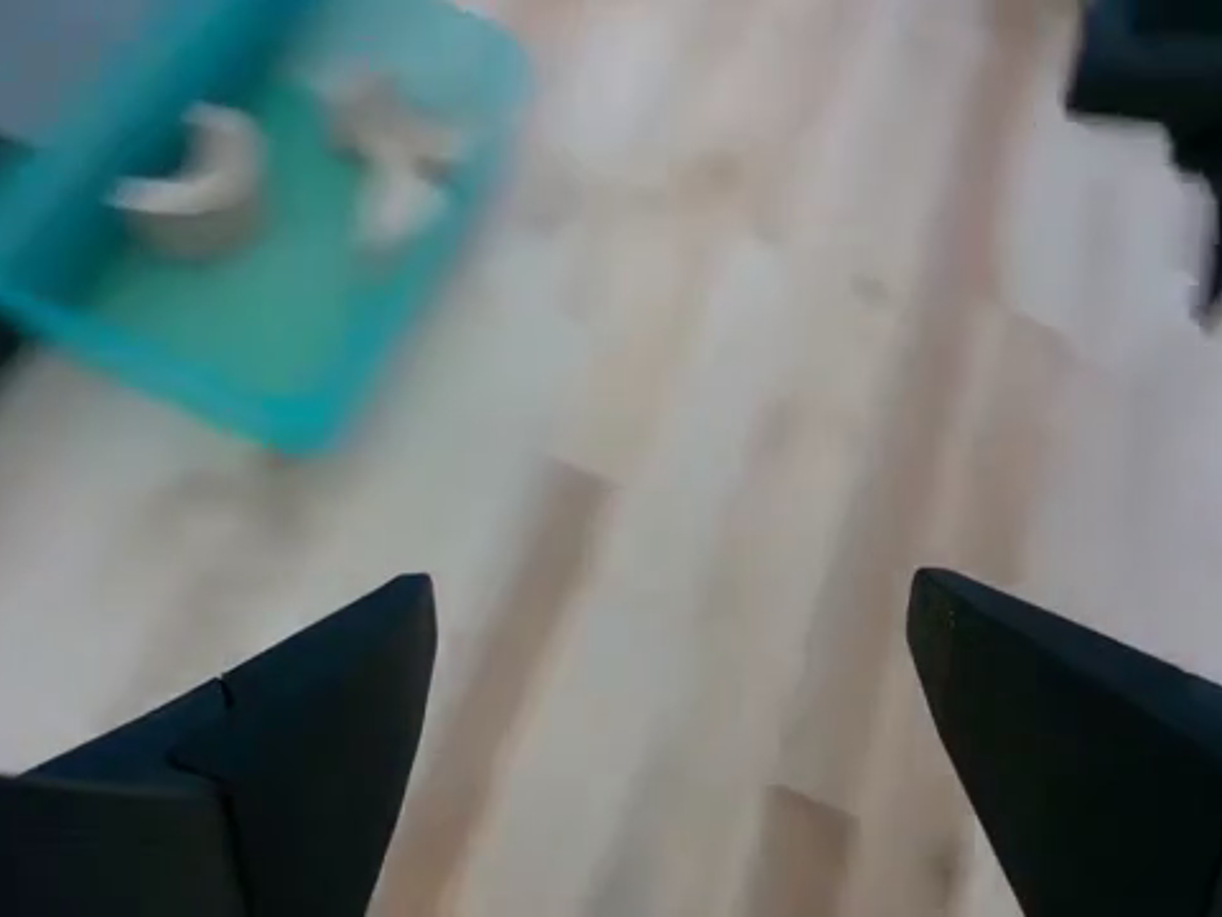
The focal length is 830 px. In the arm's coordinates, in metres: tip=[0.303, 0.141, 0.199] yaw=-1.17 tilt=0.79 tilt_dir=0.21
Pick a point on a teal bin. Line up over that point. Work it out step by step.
Teal bin: pixel (258, 332)
Going straight down, the gripper lands at: (519, 756)
Offset right in the image ≈ -0.112 m
Offset up in the image ≈ 0.157 m
Image right, in the arm's axes = (cos(yaw), sin(yaw)) = (cos(-1.17), sin(-1.17)) = (0.390, -0.921)
Image up, in the arm's axes = (-sin(yaw), cos(yaw)) = (0.921, 0.390)
Move = offset right × image right + offset up × image up = -0.112 × (0.390, -0.921) + 0.157 × (0.921, 0.390) = (0.101, 0.164) m
New position = tip + move = (0.303, 0.141) + (0.101, 0.164) = (0.404, 0.305) m
Length of the move = √(0.101² + 0.164²) = 0.193 m
Lined up before the move (within 0.02 m)? 0.193 ≥ 0.02, so no
